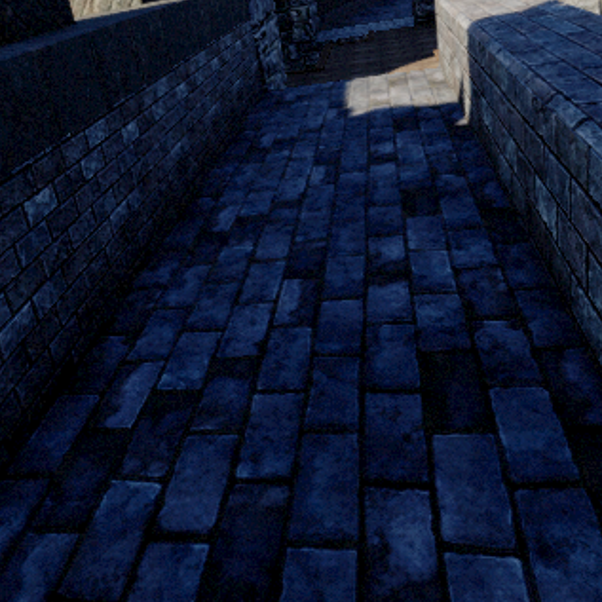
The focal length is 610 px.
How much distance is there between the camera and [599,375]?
2.87m

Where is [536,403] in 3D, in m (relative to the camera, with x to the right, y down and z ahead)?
(0.97, 0.39, 2.77)

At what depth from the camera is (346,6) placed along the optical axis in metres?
19.6

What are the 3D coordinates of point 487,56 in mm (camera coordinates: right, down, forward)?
(1433, -1895, 4523)

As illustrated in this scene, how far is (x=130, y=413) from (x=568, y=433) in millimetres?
1932

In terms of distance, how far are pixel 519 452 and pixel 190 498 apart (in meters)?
1.29

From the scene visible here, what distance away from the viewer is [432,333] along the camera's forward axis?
3.28 meters

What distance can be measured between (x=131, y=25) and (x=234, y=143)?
2564 mm

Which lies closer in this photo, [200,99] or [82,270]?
[82,270]

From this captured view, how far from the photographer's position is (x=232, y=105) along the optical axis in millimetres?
7094

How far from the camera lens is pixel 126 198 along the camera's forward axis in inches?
164

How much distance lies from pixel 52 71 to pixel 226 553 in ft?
8.53

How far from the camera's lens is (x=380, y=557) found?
230 centimetres

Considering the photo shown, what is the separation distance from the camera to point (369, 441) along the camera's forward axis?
107 inches

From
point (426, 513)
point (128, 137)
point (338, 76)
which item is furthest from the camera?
point (338, 76)

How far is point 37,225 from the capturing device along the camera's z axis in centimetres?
310

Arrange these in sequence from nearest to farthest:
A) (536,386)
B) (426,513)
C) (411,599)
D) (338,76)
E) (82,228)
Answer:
(411,599) → (426,513) → (536,386) → (82,228) → (338,76)

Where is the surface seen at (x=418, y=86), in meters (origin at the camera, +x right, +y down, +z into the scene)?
(1.57, -2.87, 7.83)

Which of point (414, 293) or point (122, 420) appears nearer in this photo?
point (122, 420)

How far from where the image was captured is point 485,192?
4.67 metres

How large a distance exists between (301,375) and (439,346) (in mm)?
705

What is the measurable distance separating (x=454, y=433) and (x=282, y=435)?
2.36 ft

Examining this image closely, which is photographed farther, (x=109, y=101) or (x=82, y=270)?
(x=109, y=101)
